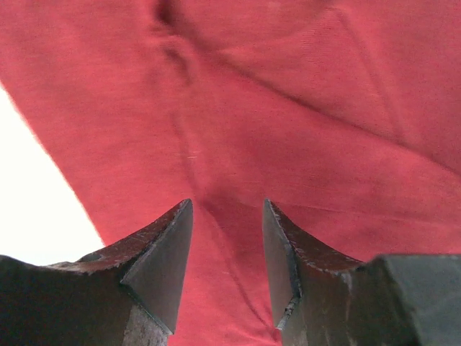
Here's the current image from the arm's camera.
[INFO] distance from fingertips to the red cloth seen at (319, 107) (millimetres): 68
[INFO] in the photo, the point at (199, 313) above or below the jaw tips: below
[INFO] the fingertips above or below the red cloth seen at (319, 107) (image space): below
